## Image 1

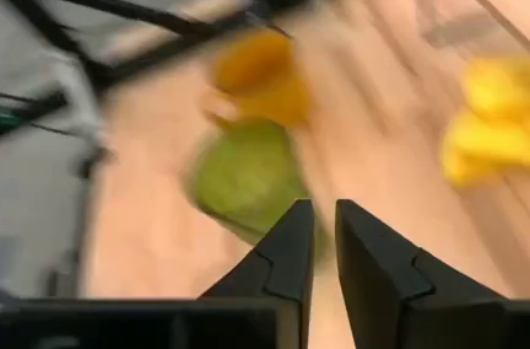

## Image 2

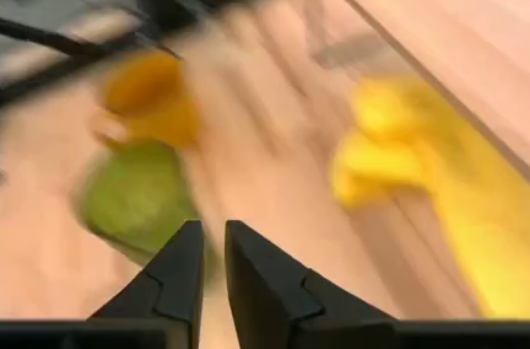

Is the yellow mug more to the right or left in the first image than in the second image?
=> right
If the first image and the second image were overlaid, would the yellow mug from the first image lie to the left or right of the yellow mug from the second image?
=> right
